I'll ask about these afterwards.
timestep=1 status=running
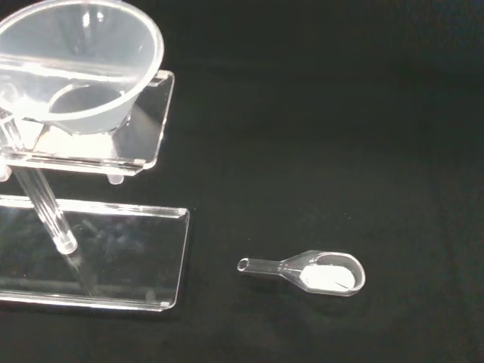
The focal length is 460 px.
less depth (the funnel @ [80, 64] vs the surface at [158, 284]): funnel @ [80, 64]
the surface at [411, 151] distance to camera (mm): 493
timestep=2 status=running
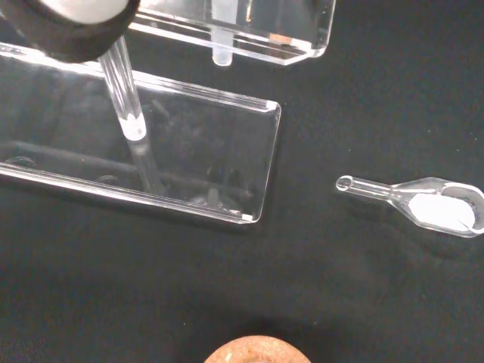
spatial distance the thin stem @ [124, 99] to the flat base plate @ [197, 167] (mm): 72
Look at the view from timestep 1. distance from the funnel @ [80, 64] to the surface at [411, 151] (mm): 357
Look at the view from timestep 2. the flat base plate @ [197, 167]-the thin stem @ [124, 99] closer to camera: thin stem
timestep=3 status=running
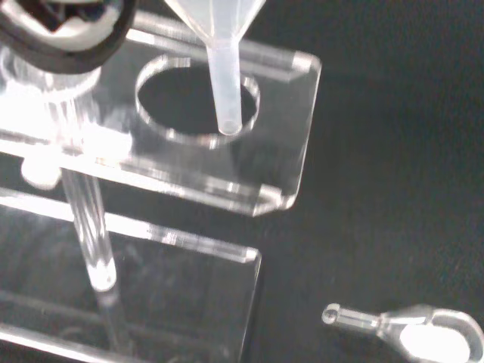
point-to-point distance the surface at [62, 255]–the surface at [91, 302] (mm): 42
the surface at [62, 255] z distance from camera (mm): 326
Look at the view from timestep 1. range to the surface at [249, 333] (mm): 367
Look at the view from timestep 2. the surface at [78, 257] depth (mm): 297
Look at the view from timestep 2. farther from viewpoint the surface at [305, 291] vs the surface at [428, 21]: surface at [428, 21]
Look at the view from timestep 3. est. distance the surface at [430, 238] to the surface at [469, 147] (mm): 130
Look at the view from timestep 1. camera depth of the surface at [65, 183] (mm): 444
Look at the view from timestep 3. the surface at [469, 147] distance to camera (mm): 455
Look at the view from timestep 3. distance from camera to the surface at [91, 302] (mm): 308
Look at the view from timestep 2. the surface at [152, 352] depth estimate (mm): 281
